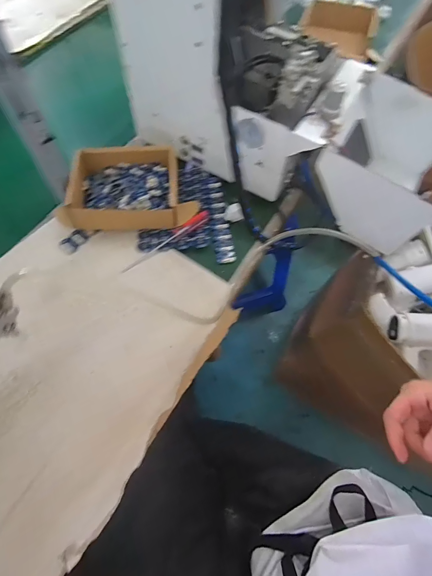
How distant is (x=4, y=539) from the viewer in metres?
0.351

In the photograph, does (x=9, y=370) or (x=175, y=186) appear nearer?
(x=9, y=370)

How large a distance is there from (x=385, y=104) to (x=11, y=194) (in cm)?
95.0

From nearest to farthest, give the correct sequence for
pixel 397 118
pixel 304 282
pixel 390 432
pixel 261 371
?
pixel 390 432 → pixel 397 118 → pixel 261 371 → pixel 304 282

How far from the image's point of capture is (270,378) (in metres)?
1.079

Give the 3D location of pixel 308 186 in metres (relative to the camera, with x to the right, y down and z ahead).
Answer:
(0.152, -0.168, 0.520)

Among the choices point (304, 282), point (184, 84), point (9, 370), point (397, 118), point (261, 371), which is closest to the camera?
point (9, 370)

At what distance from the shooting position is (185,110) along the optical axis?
0.511m

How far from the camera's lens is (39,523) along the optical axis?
1.171ft

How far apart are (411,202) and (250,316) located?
806 mm

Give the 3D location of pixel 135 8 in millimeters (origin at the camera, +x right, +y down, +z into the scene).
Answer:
(-106, -372, 418)

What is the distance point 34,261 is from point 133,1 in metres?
0.380

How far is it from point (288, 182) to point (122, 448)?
0.476 meters

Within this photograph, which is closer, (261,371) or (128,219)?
(128,219)

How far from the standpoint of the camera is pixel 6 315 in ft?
1.034

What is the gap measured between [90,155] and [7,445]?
1.444 feet

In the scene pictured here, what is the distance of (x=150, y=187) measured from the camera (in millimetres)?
521

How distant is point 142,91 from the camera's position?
519 millimetres

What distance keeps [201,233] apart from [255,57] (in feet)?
0.883

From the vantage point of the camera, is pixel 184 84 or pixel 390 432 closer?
pixel 390 432

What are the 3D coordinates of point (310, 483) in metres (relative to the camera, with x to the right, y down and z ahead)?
(0.143, 0.297, 0.478)

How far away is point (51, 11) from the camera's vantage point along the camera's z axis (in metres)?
0.829

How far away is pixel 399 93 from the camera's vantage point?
1.743ft
